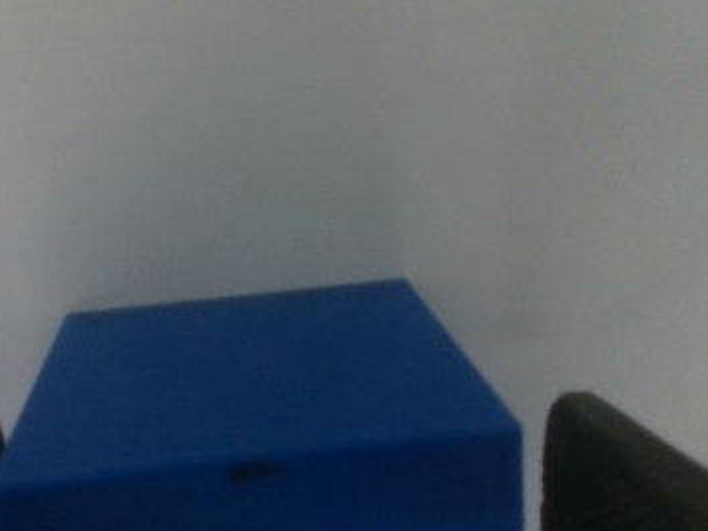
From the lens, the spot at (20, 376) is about 0.132 m away.
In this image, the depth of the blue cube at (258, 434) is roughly 0.095 m.
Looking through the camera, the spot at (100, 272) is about 0.131 m away.
